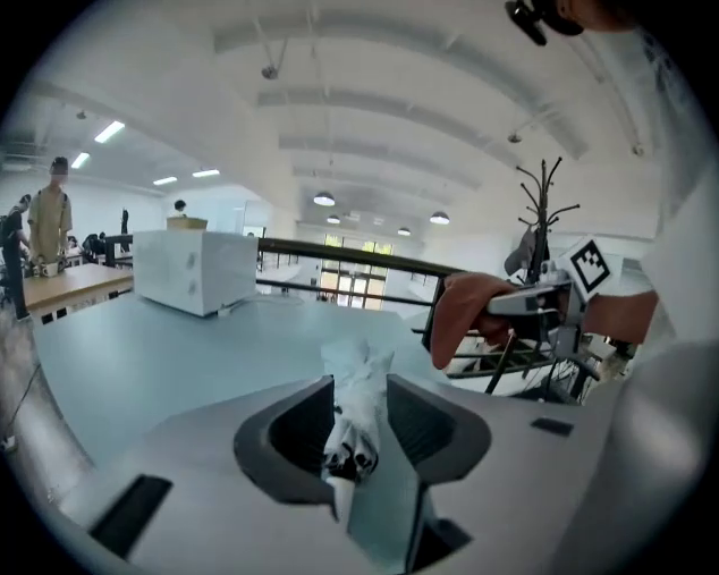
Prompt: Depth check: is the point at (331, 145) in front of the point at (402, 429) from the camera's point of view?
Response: Nope.

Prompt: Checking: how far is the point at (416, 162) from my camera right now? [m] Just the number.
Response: 3.67

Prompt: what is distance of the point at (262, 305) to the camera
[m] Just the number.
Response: 0.63

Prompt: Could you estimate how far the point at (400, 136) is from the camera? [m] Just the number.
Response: 3.04

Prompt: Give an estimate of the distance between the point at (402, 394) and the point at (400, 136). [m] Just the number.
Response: 4.61

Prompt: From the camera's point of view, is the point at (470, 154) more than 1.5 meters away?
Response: Yep.

